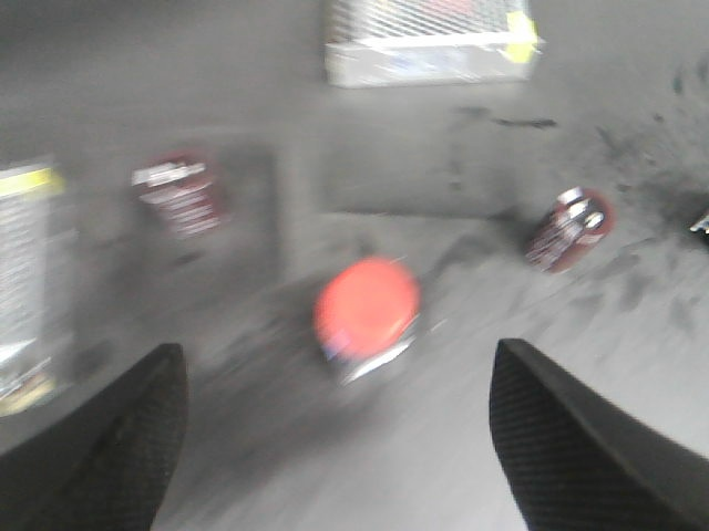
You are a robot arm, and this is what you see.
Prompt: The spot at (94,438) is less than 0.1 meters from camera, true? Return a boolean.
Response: True

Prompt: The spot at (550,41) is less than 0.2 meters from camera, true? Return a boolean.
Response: False

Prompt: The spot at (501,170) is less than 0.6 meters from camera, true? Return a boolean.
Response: True

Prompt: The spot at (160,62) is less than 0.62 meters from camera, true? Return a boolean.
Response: True

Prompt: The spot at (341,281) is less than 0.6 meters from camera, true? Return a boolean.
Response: True

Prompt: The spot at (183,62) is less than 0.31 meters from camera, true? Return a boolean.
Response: False

